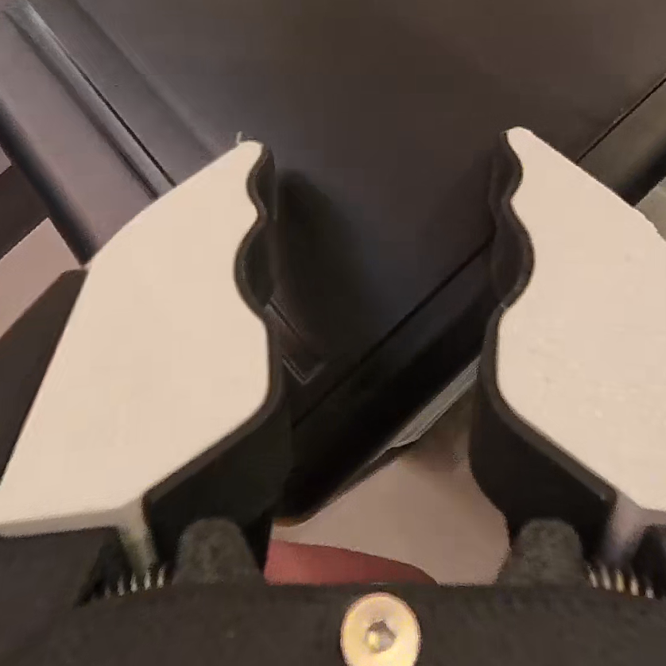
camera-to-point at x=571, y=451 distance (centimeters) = 7
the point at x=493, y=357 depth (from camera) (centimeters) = 8
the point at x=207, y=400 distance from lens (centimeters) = 8
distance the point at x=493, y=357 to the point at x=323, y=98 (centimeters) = 9
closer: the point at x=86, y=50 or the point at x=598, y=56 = point at x=598, y=56
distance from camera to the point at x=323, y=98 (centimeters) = 15
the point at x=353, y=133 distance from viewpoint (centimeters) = 14
